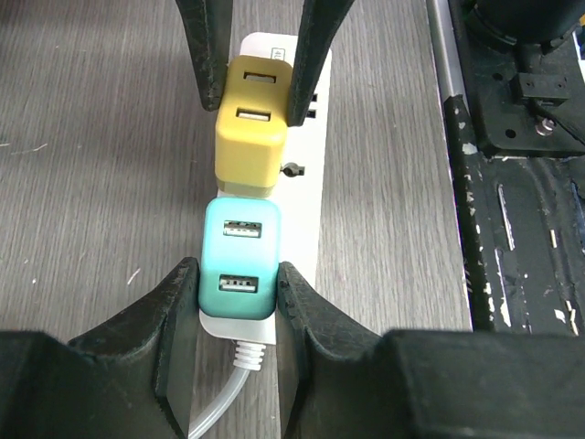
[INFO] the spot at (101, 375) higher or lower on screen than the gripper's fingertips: lower
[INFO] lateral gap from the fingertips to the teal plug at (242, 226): 0.3 cm right
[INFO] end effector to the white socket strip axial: 4.8 cm
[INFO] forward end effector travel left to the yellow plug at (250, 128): 3.2 cm
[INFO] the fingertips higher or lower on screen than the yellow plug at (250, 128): lower
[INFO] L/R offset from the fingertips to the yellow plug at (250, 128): 0.6 cm right
